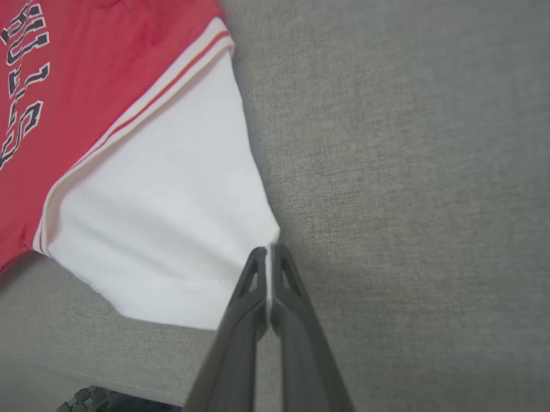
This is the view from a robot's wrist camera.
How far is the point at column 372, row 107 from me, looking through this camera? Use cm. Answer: Estimated at 10.3cm.
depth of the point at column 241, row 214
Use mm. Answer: About 120mm from the camera.
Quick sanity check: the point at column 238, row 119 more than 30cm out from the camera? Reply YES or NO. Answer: NO
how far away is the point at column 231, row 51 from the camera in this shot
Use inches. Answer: Approximately 5.2in.
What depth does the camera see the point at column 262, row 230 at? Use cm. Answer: Estimated at 11.4cm.
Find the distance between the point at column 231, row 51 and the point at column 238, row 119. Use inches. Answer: It's about 1.3in.
